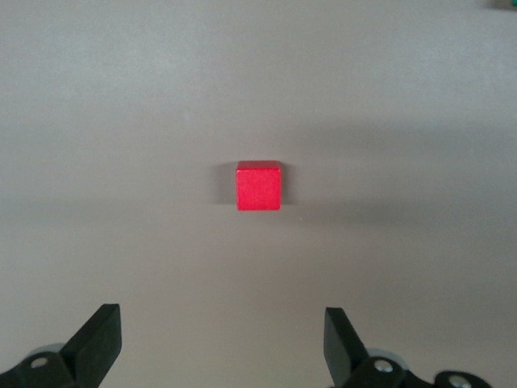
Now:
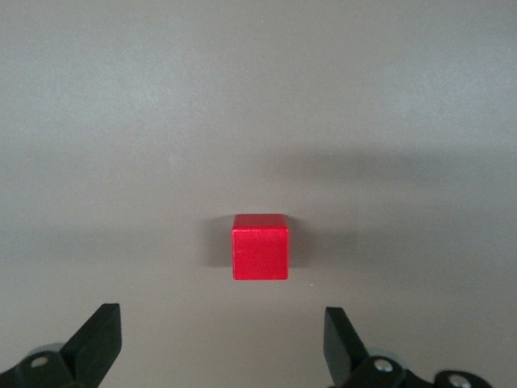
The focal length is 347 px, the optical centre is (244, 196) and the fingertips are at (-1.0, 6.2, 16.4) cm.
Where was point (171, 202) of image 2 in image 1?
[186, 151]
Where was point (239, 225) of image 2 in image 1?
[242, 168]
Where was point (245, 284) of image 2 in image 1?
[245, 214]
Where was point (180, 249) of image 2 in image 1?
[193, 190]
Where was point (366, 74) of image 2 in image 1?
[346, 43]
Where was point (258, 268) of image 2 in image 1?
[256, 201]
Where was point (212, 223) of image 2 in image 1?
[220, 168]
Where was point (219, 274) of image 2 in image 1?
[225, 209]
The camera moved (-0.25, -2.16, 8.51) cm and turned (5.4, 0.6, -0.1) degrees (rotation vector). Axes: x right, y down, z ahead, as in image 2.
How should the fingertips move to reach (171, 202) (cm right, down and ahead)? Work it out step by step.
In image 1: (186, 151)
Lens distortion: small
Without the rotation = (186, 151) rotated by (-5.4, -0.6, 0.1) degrees = (183, 184)
Disparity in y = 184 - 202 = -18 px
Pixels from centre = 184 - 196 = -12 px
Depth = (focal length * move down - pixels from centre * move ahead) / disparity = (347 * (-2.16) - (-12) * 8.51) / (-18) = (-749.52 - (-102.12)) / (-18) = -647.4 / (-18) = 36.0 cm
Right of the camera = (x - centre x) * depth / focal length = (171 - 244) * 36.0 / 347 = -7.6 cm
Down from the camera = (y - centre y) * depth / focal length = (202 - 196) * 36.0 / 347 = 0.6 cm
Offset = (right, down, depth) - fingertips = (-7.6, 0.6, 36.0) - (-1.0, 6.2, 16.4) = (-6.6, -5.6, 19.6) cm
Between the fingers? no
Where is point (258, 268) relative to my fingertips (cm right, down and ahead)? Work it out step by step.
In image 1: (256, 201)
Lens distortion: small
Without the rotation = (256, 201) rotated by (-5.4, -0.6, 0.1) degrees = (252, 234)
Disparity in y = 234 - 268 = -34 px
Pixels from centre = 234 - 196 = 38 px
Depth = (focal length * move down - pixels from centre * move ahead) / disparity = (347 * (-2.16) - 38 * 8.51) / (-34) = (-749.52 - 323.38) / (-34) = -1072.9 / (-34) = 31.6 cm
Right of the camera = (x - centre x) * depth / focal length = (258 - 244) * 31.6 / 347 = 1.3 cm
Down from the camera = (y - centre y) * depth / focal length = (268 - 196) * 31.6 / 347 = 6.6 cm
Offset = (right, down, depth) - fingertips = (1.3, 6.6, 31.6) - (-1.0, 6.2, 16.4) = (2.3, 0.4, 15.2) cm
Between the fingers? no
